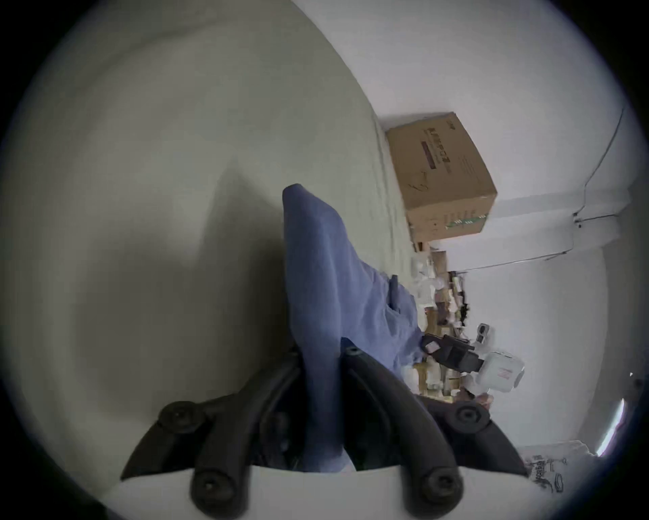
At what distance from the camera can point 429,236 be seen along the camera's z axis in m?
1.055

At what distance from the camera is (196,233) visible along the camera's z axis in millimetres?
79

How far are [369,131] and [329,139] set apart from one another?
0.399 metres

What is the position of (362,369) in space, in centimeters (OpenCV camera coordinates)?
(1.6, 4.5, 7.1)

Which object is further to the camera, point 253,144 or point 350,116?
point 350,116

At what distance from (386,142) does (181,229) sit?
115.2 cm

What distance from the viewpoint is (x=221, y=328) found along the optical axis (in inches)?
3.33

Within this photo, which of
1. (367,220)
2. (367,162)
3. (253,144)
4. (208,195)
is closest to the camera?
(208,195)

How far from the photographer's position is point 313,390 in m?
0.076

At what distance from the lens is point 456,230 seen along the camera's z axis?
0.941 metres

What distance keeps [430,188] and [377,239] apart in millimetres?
732

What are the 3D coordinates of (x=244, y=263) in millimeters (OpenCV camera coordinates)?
(-45, 1, 102)

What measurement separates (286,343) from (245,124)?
15.6 cm

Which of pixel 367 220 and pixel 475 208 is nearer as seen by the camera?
pixel 367 220

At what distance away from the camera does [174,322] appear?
65 mm

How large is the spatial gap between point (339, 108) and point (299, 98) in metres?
0.160

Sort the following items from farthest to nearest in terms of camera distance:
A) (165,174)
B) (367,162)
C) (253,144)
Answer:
(367,162) → (253,144) → (165,174)

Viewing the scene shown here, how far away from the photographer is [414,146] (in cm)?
91.4

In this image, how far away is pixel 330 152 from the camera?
0.216 meters

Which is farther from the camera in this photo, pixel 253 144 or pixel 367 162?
pixel 367 162

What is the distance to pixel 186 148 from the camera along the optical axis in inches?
2.84

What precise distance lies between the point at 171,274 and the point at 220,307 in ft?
0.099

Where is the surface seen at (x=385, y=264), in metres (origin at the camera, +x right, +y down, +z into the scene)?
(0.118, 0.007, 0.362)
